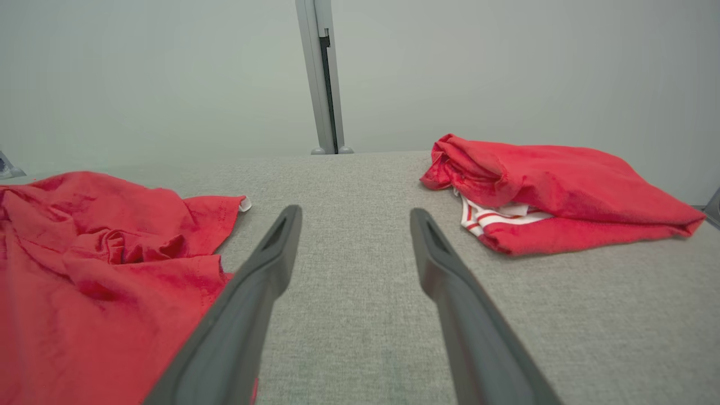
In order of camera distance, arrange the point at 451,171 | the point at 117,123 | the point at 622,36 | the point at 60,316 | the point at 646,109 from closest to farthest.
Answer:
1. the point at 60,316
2. the point at 451,171
3. the point at 622,36
4. the point at 646,109
5. the point at 117,123

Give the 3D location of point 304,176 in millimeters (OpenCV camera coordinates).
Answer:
(-67, -28, 344)

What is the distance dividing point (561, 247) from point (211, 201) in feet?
0.985

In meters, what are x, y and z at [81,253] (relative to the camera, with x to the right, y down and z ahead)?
(-0.206, 0.040, 0.197)

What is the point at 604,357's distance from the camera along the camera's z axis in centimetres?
14.9

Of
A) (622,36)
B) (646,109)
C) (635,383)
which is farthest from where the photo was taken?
(646,109)

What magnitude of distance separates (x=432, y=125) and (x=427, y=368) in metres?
0.585

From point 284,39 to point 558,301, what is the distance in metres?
0.624

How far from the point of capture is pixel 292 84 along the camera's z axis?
61.6 cm

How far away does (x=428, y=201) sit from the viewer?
27.8cm

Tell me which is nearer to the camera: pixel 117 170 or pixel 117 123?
pixel 117 170

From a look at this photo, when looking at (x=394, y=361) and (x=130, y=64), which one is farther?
(x=130, y=64)

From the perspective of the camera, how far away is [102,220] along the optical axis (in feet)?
0.790

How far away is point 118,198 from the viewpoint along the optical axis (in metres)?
0.260

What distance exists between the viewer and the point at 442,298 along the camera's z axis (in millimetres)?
76

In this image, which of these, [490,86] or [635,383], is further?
[490,86]

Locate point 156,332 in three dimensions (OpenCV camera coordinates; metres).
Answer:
(-0.121, 0.079, 0.160)

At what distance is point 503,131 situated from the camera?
25.46 inches

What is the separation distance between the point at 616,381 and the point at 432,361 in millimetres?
98

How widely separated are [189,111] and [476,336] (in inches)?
30.85

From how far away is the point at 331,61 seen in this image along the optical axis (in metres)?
0.590

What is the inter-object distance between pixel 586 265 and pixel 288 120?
2.041 ft

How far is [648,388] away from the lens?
0.133m
